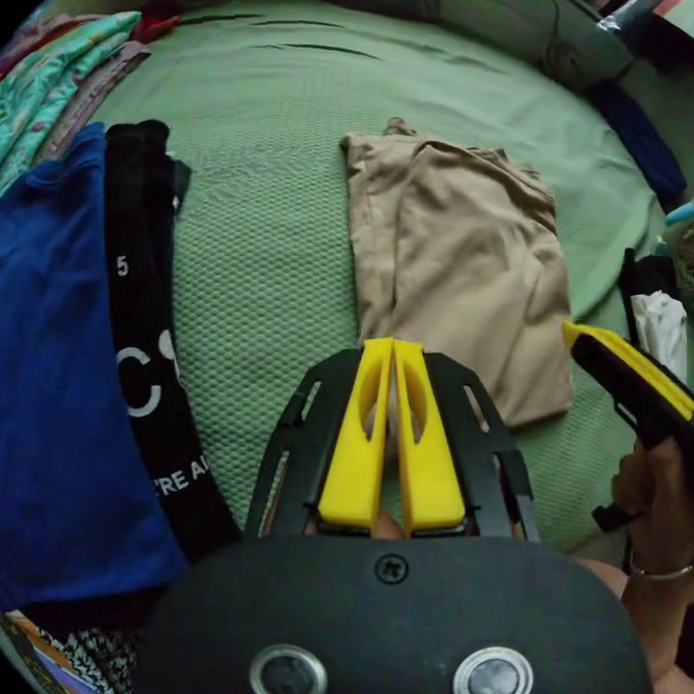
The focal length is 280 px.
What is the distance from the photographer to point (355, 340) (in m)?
0.227

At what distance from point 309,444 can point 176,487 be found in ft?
0.430

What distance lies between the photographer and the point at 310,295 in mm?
227

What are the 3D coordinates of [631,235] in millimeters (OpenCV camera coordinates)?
(542, -234, 329)

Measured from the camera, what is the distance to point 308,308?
225mm

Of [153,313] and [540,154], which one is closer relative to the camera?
[153,313]

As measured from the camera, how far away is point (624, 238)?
0.327m

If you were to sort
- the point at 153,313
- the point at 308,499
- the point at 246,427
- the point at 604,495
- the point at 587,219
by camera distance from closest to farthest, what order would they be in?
the point at 308,499 → the point at 153,313 → the point at 246,427 → the point at 604,495 → the point at 587,219

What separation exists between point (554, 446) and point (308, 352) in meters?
0.279

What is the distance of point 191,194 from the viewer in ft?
0.764

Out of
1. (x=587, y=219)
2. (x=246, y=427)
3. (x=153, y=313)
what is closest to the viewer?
(x=153, y=313)

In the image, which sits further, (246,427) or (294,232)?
(294,232)

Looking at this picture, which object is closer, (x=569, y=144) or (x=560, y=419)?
(x=560, y=419)

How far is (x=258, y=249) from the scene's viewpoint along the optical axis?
8.94 inches

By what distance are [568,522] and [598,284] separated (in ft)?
1.060

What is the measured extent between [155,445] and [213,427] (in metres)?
0.060

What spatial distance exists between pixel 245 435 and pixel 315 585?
0.566ft

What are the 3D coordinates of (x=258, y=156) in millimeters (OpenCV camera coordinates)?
(-101, -199, 253)

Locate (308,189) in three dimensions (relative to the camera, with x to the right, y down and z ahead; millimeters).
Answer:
(-42, -153, 250)

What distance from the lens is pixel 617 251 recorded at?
30.6 centimetres

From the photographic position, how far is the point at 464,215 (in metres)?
0.241

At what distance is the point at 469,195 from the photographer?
24.4 cm

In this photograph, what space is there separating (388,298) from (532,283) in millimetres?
164
